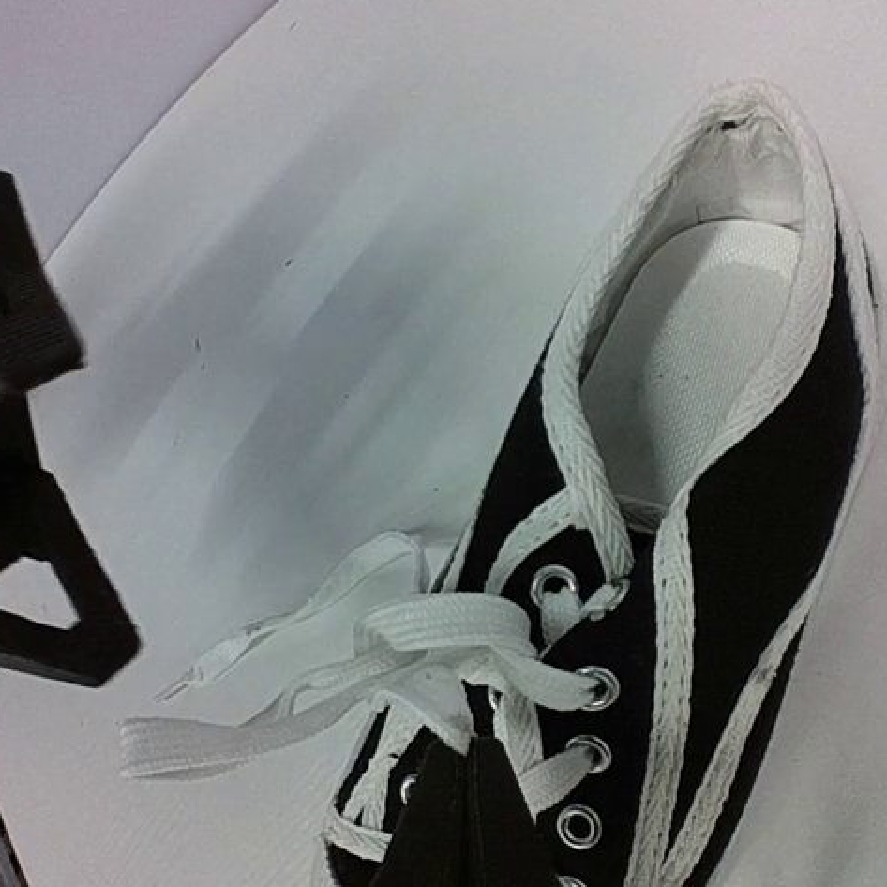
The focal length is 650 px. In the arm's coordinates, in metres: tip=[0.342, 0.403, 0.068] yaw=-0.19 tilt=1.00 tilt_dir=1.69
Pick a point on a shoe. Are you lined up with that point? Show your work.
Shoe: pixel (612, 616)
Going straight down, the gripper lands at: (589, 752)
Offset right in the picture ≈ 0.024 m
Offset up in the picture ≈ 0.023 m
Picture right, in the arm's axes = (cos(yaw), sin(yaw)) = (cos(-0.19), sin(-0.19)) = (0.982, -0.189)
Picture up, in the arm's axes = (-sin(yaw), cos(yaw)) = (0.189, 0.982)
Move = offset right × picture right + offset up × picture up = 0.024 × (0.982, -0.189) + 0.023 × (0.189, 0.982) = (0.028, 0.018) m
Goal = tip + move = (0.342, 0.403) + (0.028, 0.018) = (0.370, 0.421) m
Distance to move = √(0.028² + 0.018²) = 0.033 m
Lined up (within 0.02 m)? 0.033 ≥ 0.02, so no
